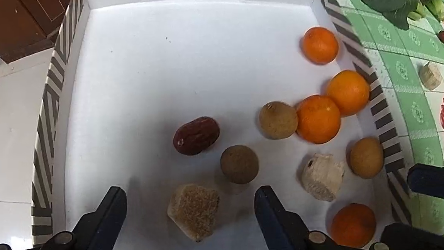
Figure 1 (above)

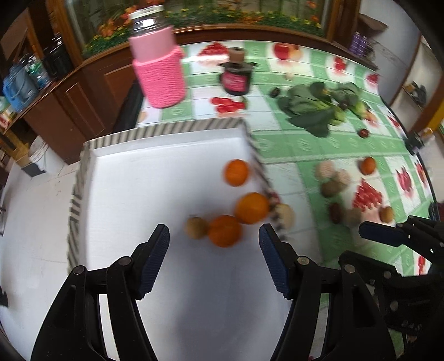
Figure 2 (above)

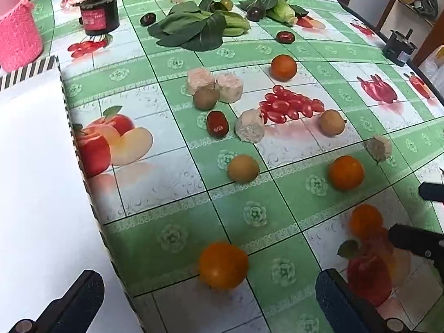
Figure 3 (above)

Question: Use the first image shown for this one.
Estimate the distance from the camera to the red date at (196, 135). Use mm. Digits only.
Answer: 135

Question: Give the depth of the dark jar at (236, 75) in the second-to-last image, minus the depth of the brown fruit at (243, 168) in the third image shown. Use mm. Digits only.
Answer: 56

